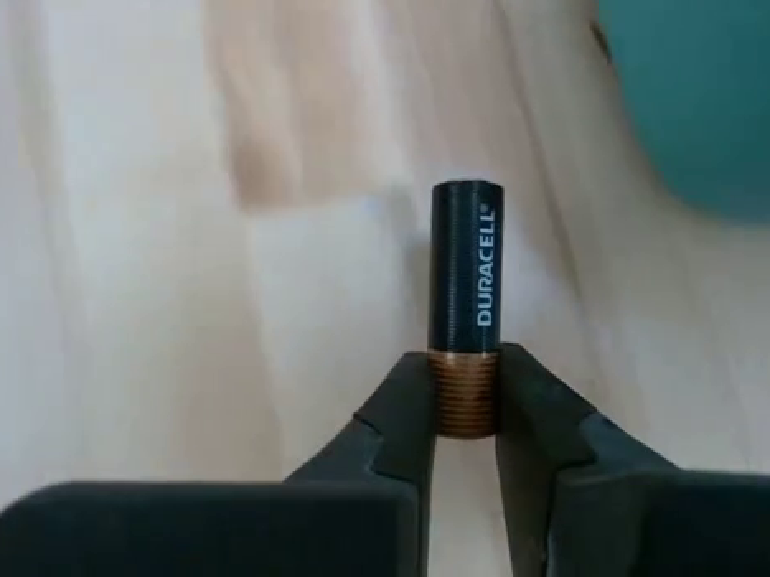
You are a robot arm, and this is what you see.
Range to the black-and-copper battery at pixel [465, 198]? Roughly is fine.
The black-and-copper battery at pixel [465, 198] is at a depth of 0.10 meters.

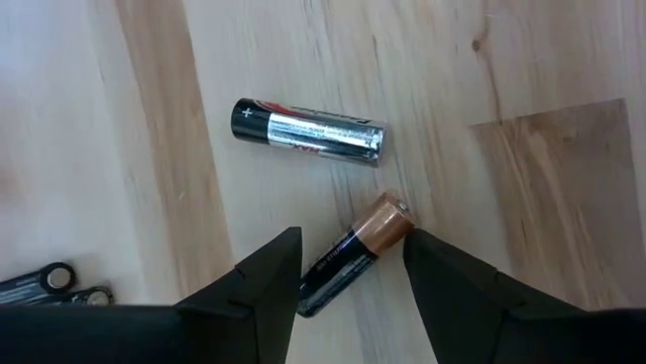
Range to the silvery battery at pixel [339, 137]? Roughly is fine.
The silvery battery at pixel [339, 137] is at a depth of 0.09 meters.

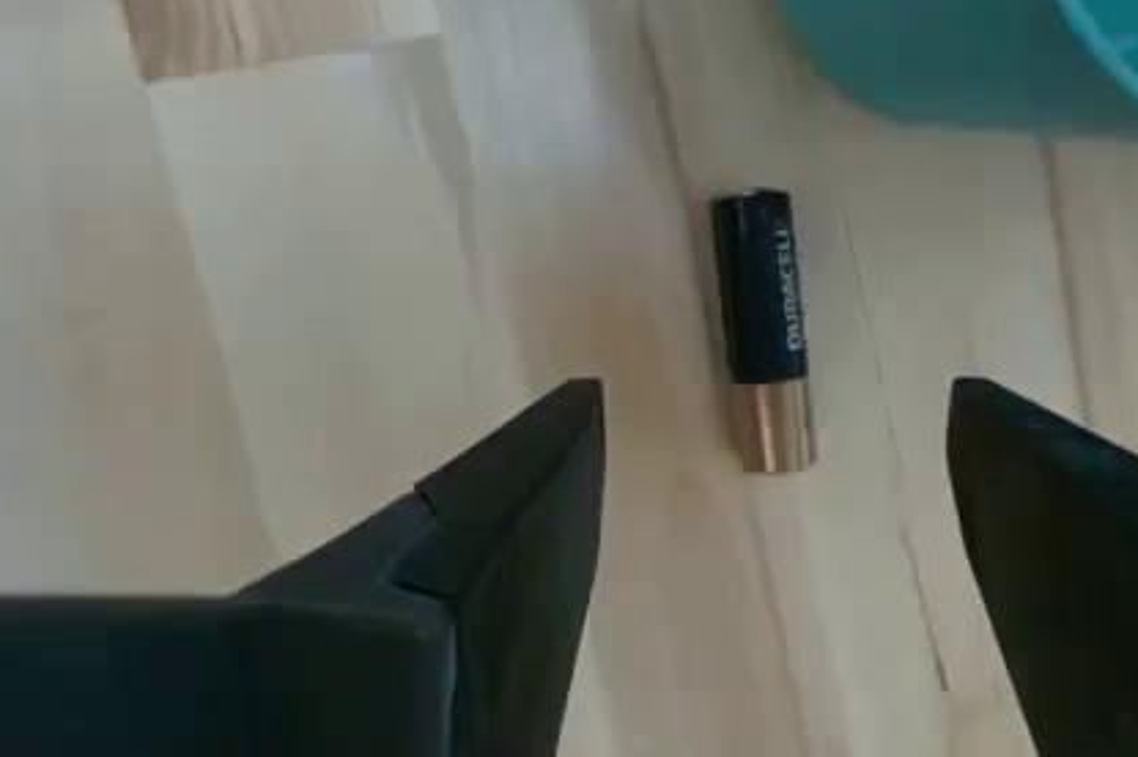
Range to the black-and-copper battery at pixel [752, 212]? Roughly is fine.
The black-and-copper battery at pixel [752, 212] is at a depth of 0.15 meters.

